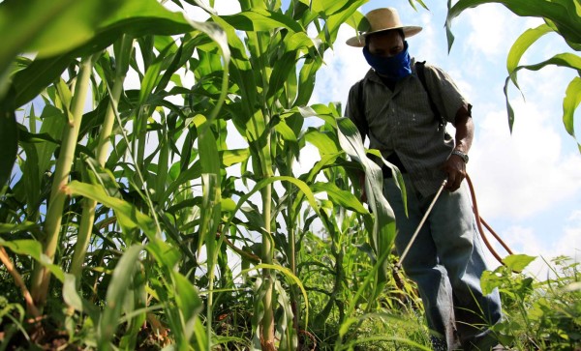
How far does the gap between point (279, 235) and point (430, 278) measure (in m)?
0.72

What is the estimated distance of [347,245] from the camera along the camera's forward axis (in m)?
2.28

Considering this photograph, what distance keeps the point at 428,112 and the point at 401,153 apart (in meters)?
0.20

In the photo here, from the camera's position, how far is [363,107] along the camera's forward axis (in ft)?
7.22

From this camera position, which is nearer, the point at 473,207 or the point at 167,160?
the point at 167,160

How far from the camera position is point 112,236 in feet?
4.41

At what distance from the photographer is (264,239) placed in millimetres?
1338

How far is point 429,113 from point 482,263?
24.9 inches

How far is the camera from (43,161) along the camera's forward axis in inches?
46.6

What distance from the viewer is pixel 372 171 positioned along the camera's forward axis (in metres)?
1.11

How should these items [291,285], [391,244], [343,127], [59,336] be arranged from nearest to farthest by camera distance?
[59,336], [391,244], [343,127], [291,285]

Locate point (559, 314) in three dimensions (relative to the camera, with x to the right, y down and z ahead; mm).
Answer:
(502, 261, 927)

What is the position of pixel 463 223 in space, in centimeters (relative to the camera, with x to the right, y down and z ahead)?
(66, 18, 188)

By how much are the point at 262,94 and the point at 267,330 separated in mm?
639

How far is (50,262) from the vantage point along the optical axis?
2.50ft

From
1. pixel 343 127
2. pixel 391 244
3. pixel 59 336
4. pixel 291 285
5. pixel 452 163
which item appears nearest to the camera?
pixel 59 336

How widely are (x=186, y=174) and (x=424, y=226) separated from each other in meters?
1.14

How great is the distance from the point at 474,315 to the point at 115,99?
5.20ft

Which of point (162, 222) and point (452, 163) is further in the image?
point (452, 163)

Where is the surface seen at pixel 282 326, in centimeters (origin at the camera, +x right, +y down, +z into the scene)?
(-2, 39, 127)

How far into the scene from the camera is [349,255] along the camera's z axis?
2.18 meters

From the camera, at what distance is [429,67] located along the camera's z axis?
2.05 meters
